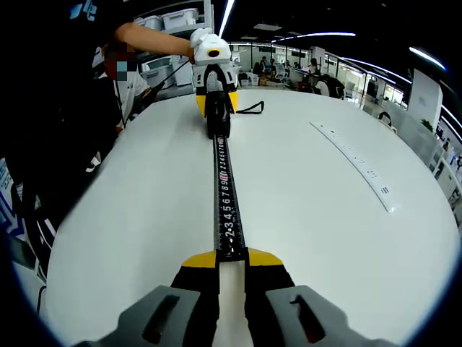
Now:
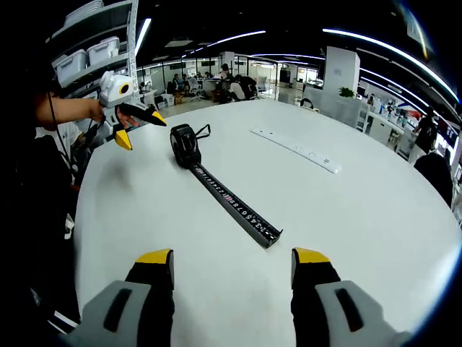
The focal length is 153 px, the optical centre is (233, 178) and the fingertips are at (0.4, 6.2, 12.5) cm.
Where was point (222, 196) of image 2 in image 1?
[218, 173]
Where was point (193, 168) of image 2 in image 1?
[216, 137]
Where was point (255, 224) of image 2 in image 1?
[227, 221]
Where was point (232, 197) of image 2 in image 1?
[228, 179]
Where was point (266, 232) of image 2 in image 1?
[230, 239]
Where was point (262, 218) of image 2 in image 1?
[239, 219]
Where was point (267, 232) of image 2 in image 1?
[232, 240]
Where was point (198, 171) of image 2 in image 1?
[217, 141]
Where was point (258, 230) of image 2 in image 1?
[223, 231]
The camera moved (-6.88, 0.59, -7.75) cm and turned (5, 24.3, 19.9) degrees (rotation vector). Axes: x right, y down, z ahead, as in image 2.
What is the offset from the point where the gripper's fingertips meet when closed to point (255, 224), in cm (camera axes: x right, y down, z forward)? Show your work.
Same point in image 1: (227, 221)
Lens distortion: small
With the camera's turn undone = (227, 221) rotated by (-5, -24.3, -19.9) degrees = (177, 252)
Parallax in x = 177 − 255 = -78 px
Pixels from centre = 177 − 233 = -56 px
Depth = (focal length × move right − pixels from centre × move ahead) / parallax = (153 × (-6.88) − (-56) × (-7.75)) / (-78) = (-1052.64 − 434) / (-78) = -1486.64 / (-78) = 19.1 cm
Right of the camera ≈ 2.8 cm
Down from the camera ≈ 6.0 cm
Offset = (right, down, depth) − fingertips = (2.8, 6.0, 19.1) − (0.4, 6.2, 12.5) = (2.4, -0.2, 6.6) cm
Is that point where the fingertips would close? no
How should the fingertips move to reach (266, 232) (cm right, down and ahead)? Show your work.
Same point in image 1: (230, 239)
Lens distortion: small
With the camera's turn undone = (230, 239) rotated by (-5, -24.3, -19.9) degrees = (188, 269)
Parallax in x = 188 − 266 = -78 px
Pixels from centre = 188 − 233 = -45 px
Depth = (focal length × move right − pixels from centre × move ahead) / parallax = (153 × (-6.88) − (-45) × (-7.75)) / (-78) = (-1052.64 − 348.75) / (-78) = -1401.39 / (-78) = 18.0 cm
Right of the camera ≈ 4.0 cm
Down from the camera ≈ 6.8 cm
Offset = (right, down, depth) − fingertips = (4.0, 6.8, 18.0) − (0.4, 6.2, 12.5) = (3.6, 0.6, 5.5) cm
Is that point where the fingertips would close? no
